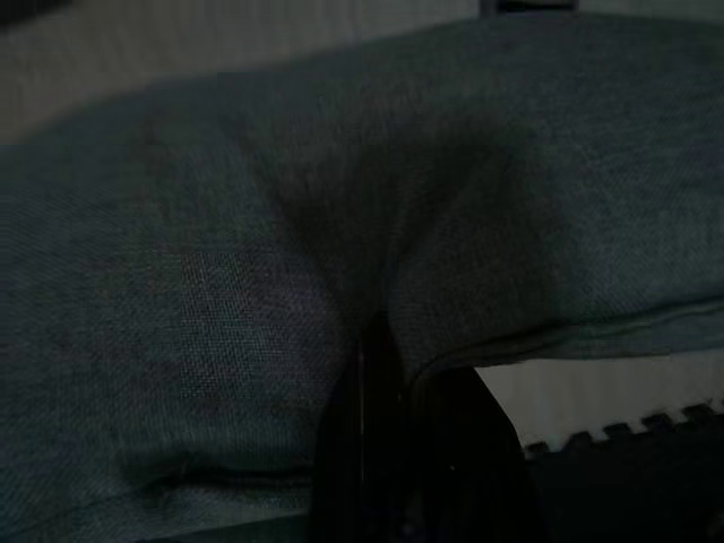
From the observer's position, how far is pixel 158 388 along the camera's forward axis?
0.277 feet

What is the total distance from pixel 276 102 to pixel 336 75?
1.6 centimetres

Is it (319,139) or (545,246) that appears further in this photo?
(319,139)

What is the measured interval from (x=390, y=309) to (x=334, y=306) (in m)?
0.013

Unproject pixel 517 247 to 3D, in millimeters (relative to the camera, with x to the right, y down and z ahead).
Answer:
(25, -3, 74)

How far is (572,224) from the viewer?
72 mm

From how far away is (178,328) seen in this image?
87 mm

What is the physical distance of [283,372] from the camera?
0.285 feet

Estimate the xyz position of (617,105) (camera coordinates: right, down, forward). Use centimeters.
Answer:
(4.6, -2.9, 8.3)

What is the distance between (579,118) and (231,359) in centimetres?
7.8

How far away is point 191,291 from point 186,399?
2.0 cm

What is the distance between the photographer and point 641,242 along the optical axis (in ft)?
0.228

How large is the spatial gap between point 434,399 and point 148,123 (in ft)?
0.319

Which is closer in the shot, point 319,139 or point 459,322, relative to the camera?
point 459,322

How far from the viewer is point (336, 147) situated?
0.104 m

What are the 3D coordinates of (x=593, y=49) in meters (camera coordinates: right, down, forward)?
(0.047, -0.045, 0.094)

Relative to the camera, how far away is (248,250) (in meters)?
0.093

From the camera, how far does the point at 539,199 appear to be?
7.6 centimetres

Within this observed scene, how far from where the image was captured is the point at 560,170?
78mm
